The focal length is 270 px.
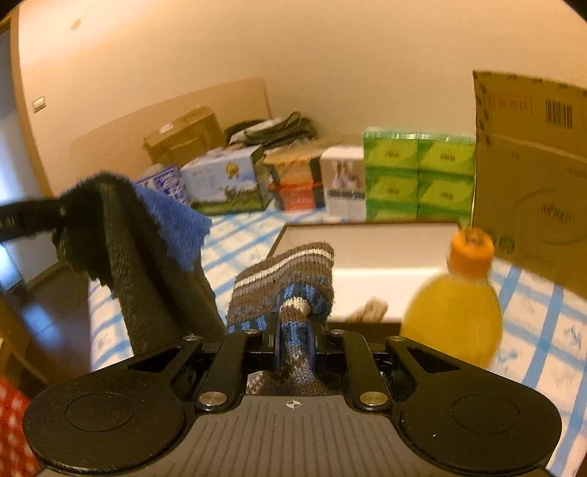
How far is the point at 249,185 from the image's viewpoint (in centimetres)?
85.8

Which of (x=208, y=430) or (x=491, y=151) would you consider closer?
(x=208, y=430)

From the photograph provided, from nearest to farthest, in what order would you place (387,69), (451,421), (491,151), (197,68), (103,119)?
(451,421), (491,151), (387,69), (103,119), (197,68)

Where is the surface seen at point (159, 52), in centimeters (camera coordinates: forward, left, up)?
(119.4, 81.7, 122.6)

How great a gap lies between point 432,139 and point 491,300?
0.47 meters

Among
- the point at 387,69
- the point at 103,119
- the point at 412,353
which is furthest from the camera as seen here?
the point at 103,119

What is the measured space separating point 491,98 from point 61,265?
343.6 centimetres

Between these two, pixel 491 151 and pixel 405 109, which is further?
pixel 405 109

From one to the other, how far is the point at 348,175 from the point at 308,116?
104.5cm

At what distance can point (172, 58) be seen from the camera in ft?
4.12

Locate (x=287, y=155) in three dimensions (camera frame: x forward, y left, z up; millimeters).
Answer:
(823, 19, 304)

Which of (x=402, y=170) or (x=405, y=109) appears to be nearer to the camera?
(x=402, y=170)

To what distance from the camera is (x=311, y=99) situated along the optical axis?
1.42 m

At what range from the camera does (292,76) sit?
1.43 metres

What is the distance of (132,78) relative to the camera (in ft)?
3.83

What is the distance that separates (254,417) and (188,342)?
0.158 feet

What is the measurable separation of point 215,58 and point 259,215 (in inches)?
52.39

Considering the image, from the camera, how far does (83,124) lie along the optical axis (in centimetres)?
109.4

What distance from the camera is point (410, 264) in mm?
524

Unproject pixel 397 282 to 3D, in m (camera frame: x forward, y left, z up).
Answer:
(0.513, -0.205, -0.059)

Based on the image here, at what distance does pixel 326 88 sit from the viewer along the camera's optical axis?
4.263 feet

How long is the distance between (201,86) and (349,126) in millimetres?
967

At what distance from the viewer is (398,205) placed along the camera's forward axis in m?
0.61
